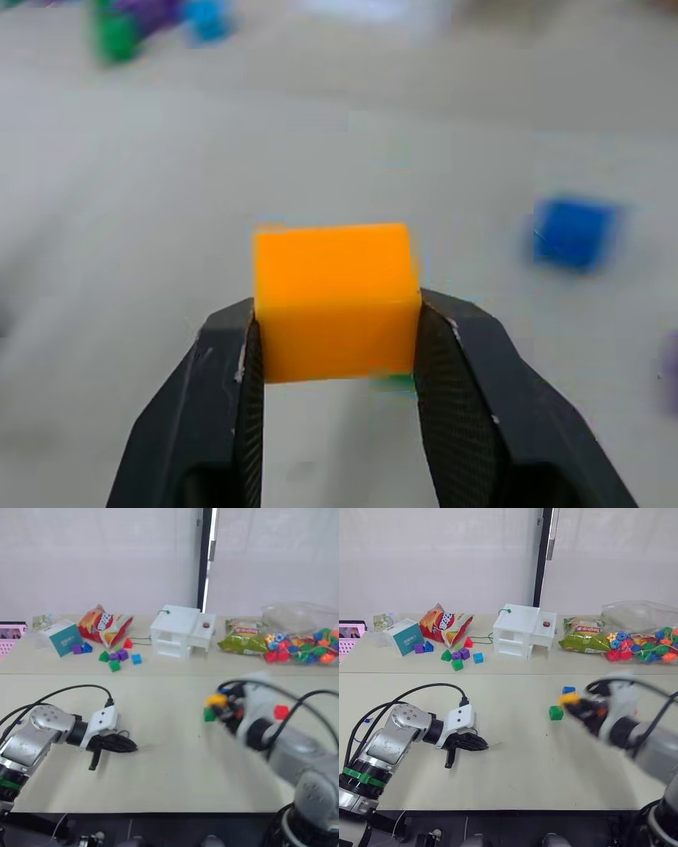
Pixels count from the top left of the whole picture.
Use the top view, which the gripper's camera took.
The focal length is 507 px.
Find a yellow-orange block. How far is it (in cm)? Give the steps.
Location: (334, 299)
Edges: (255, 306), (420, 299)
Apparent size = sqrt((420 - 255)**2 + (306 - 299)**2) = 165 px
Actual size ~ 2.9 cm
Depth = focal length * actual size / apparent size = 507 * 2.9 / 165 = 8.9 cm
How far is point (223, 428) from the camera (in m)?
0.062
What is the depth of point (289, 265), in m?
0.091
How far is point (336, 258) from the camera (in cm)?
9.2
